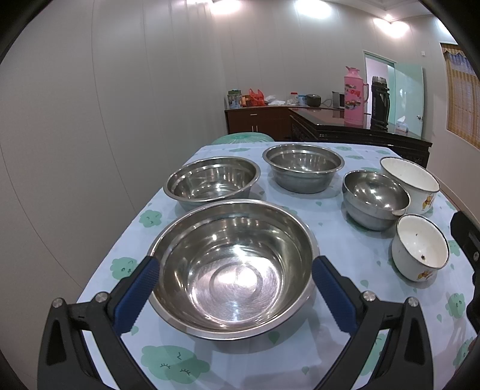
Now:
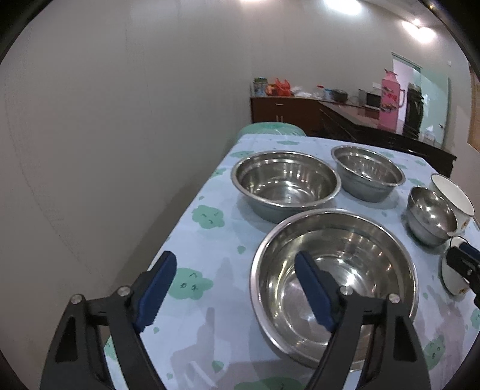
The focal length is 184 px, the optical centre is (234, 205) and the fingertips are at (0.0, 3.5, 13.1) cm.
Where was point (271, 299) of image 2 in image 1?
[177, 283]
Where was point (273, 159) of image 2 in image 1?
[202, 167]
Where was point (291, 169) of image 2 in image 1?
[222, 172]
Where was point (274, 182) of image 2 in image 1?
[207, 186]
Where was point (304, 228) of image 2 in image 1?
[198, 222]
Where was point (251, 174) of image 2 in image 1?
[183, 182]
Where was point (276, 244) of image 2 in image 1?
[173, 238]
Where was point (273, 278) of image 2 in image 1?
[177, 266]
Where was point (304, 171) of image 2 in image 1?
[233, 172]
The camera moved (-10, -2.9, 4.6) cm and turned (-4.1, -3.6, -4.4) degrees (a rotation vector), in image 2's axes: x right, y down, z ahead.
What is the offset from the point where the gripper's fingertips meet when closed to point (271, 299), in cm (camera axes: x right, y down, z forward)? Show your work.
Match in image 1: (177, 283)
Lens distortion: too large to triangulate
Depth by eye ≈ 16.8 cm
Right of the camera ≈ 3.8 cm
Down from the camera ≈ 9.6 cm
From the fingertips = (right, down, depth) − fingertips = (3.8, 9.6, 16.8) − (0.0, 3.5, 13.1) = (3.8, 6.1, 3.7) cm
Between the fingers? no
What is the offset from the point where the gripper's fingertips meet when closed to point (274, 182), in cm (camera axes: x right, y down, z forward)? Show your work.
Match in image 1: (207, 186)
Lens distortion: small
Without the rotation = (207, 186) rotated by (4.1, 3.6, 4.4) degrees = (221, 171)
Shift in x = 221 − 274 = -53 px
Pixels from centre = 221 − 234 = -13 px
Depth = (focal length × move right − pixels from centre × move ahead) / shift = (184 × (-10) − (-13) × 4.6) / (-53) = (-1840 − (-59.8)) / (-53) = -1780.2 / (-53) = 33.6 cm
Right of the camera ≈ 7.6 cm
Down from the camera ≈ -4.3 cm
From the fingertips = (right, down, depth) − fingertips = (7.6, -4.3, 33.6) − (0.0, 3.5, 13.1) = (7.6, -7.8, 20.5) cm
Between the fingers? no
